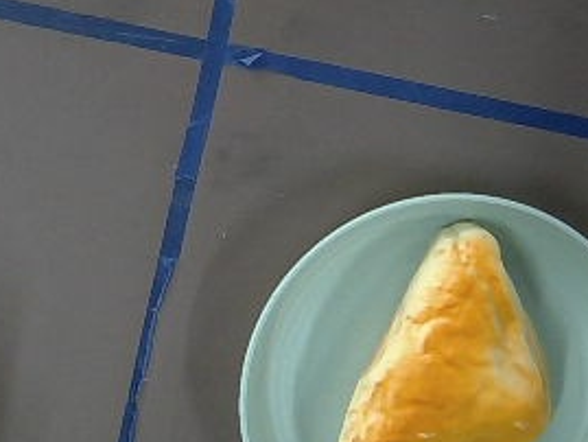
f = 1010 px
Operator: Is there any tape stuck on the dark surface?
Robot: Yes, there is.
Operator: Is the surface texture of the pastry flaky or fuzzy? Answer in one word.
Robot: Flaky
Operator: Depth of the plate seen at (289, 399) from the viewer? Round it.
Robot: Approx. 20 inches.
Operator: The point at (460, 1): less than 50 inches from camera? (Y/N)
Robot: Y.
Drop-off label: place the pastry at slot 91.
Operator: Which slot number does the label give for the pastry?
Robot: The label gives slot 91 for the pastry.
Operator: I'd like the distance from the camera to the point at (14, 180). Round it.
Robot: Approx. 19 inches.
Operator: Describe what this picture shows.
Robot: A golden-brown triangular pastry sits on a pale green plate, on a dark surface marked with crossing strips of blue tape.
